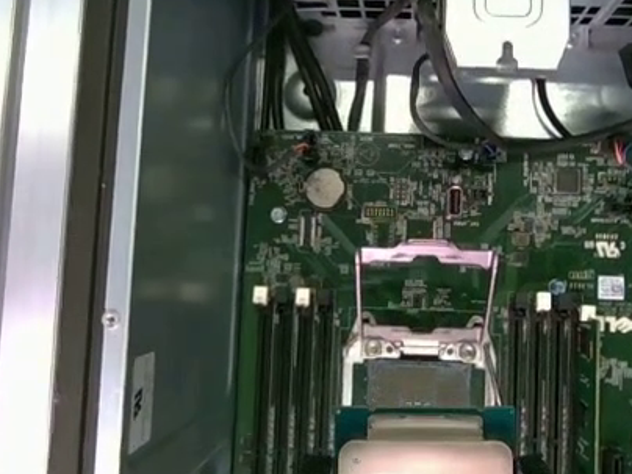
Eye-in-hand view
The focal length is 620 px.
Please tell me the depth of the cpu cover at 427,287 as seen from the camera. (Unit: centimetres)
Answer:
30.8
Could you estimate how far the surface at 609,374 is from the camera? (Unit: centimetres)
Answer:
29.3
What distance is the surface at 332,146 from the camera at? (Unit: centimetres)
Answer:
31.9
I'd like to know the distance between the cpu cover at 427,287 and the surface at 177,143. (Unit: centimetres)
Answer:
14.7
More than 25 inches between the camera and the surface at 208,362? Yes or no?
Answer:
No.
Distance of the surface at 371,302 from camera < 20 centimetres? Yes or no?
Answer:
No.
